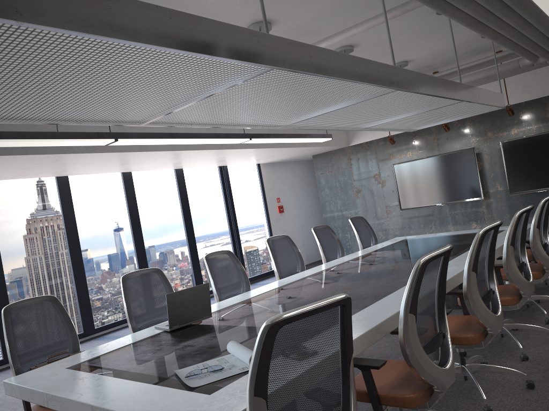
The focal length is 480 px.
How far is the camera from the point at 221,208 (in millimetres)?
9860

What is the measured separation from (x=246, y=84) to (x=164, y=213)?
20.0 ft

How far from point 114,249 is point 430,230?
5.90 m

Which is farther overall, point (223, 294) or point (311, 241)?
point (311, 241)

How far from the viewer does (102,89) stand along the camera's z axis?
261 cm

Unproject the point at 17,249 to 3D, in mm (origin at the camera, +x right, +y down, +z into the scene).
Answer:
(-3663, 623, 6775)

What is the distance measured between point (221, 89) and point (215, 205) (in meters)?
6.87

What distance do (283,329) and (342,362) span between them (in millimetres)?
357

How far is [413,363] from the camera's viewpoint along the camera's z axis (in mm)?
2343

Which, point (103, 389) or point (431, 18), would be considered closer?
point (103, 389)

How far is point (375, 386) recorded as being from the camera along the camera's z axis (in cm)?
245

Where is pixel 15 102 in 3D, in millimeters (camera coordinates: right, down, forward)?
(-1398, -557, 2564)

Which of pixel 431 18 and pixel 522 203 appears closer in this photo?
pixel 431 18

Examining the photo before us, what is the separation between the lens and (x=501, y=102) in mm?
6299

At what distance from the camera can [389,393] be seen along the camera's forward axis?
244cm

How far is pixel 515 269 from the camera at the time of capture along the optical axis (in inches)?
149

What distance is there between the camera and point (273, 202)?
11000mm

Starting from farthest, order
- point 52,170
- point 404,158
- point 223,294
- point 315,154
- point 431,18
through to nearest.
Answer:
point 315,154 > point 404,158 > point 52,170 > point 431,18 > point 223,294

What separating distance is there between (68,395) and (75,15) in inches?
71.7

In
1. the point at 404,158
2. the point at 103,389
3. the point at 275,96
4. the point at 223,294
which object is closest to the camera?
the point at 103,389

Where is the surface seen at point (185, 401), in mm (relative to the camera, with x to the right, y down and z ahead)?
(-387, 849, 2061)

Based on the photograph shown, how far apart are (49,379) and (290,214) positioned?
8835mm

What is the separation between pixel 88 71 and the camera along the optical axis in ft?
7.54
